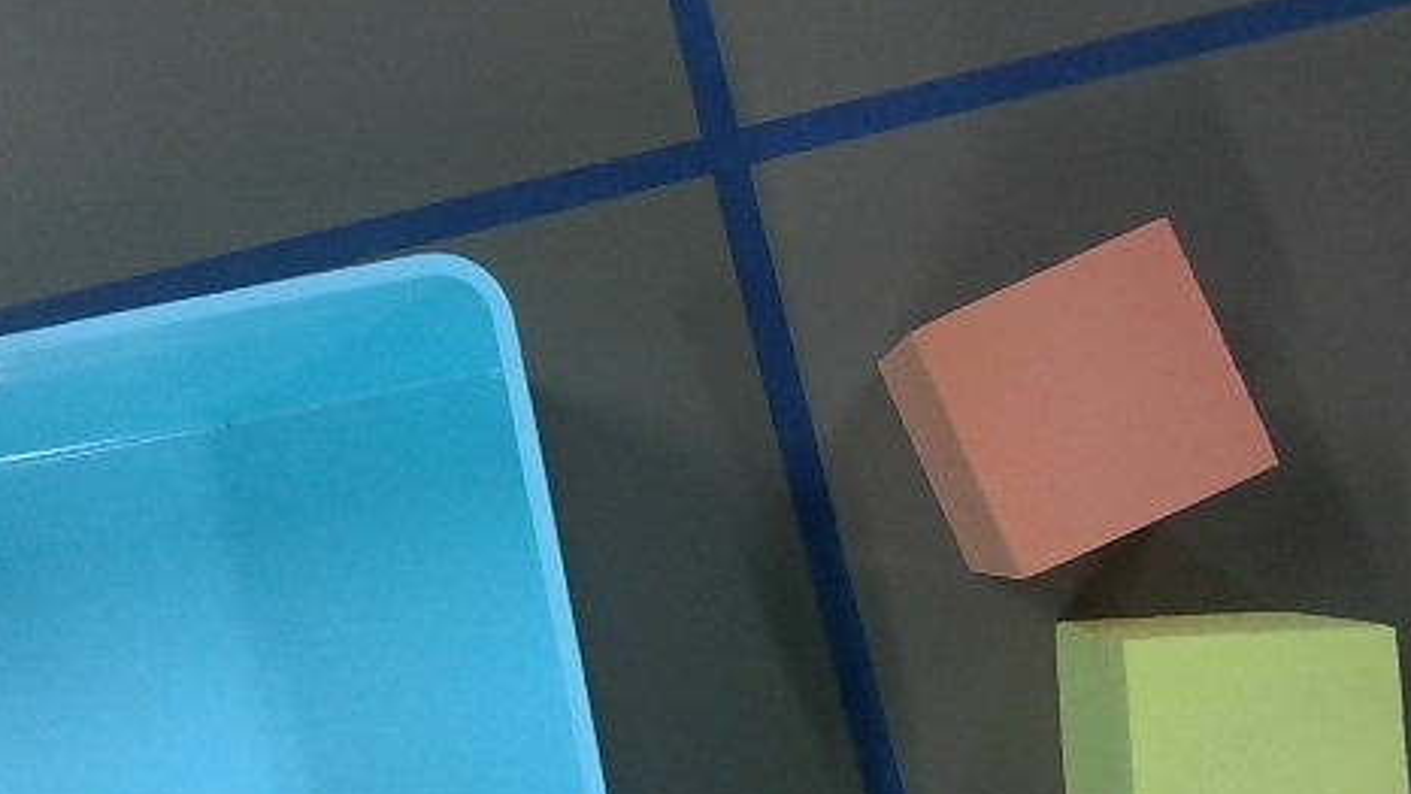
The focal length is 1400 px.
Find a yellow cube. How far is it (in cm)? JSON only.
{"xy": [1236, 768], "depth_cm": 31.3}
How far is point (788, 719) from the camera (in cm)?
37.2
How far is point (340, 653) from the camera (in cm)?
37.2
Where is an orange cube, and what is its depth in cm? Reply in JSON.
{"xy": [1076, 398], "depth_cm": 31.5}
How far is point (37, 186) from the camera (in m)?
0.376
